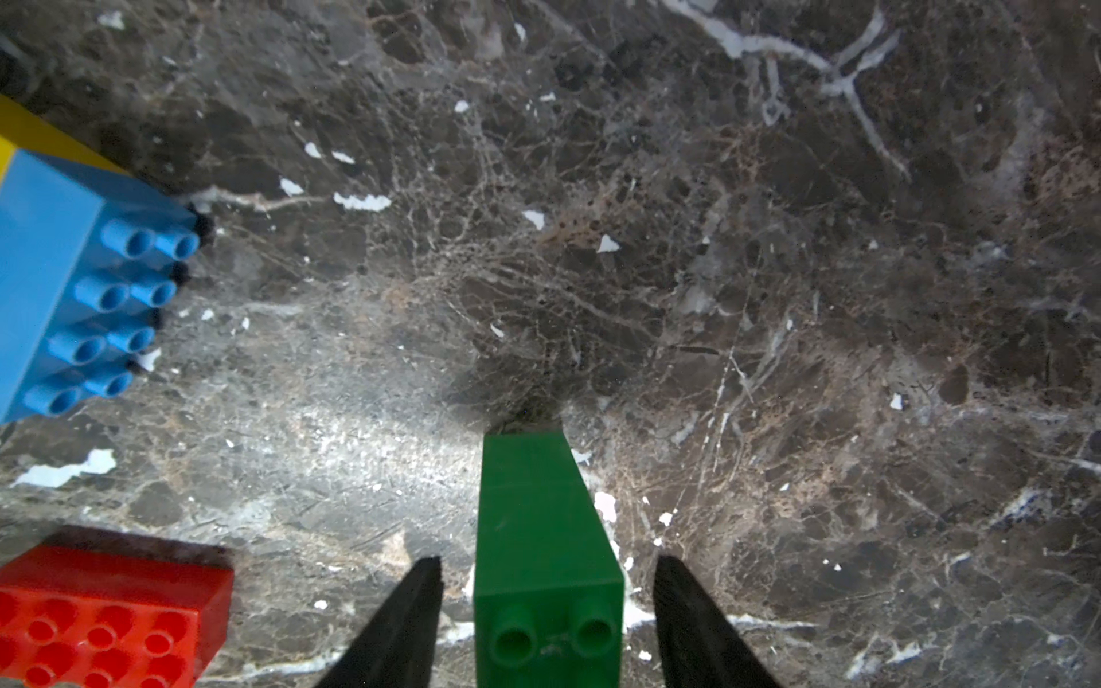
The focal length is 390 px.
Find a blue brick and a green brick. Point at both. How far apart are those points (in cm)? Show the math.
Blue brick: pixel (97, 237), depth ≈ 9.7 cm
Green brick: pixel (548, 577), depth ≈ 8.0 cm
Offset across the image ≈ 13.3 cm
Depth offset = 9.7 − 8.0 = 1.7 cm
Total distance = √(offset across the image² + depth offset²) = √(13.3² + 1.7²) = 13.4 cm
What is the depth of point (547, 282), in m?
0.142
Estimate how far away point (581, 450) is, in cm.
15.6
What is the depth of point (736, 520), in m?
0.173
